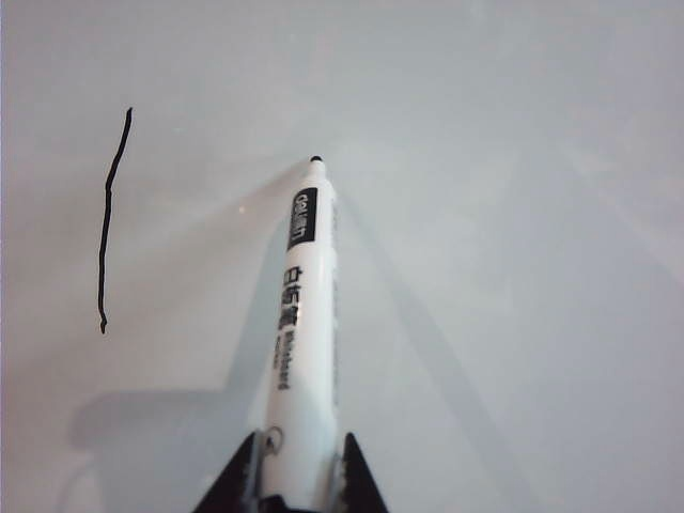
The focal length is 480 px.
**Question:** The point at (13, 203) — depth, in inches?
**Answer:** 9.0in.

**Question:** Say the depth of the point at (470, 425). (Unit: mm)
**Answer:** 241mm.

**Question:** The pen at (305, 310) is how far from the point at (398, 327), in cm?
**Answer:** 11.6cm.

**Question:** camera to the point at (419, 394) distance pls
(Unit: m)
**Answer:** 0.238m.

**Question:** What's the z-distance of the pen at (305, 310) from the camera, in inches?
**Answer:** 4.5in.

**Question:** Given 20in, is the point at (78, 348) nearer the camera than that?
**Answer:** Yes.

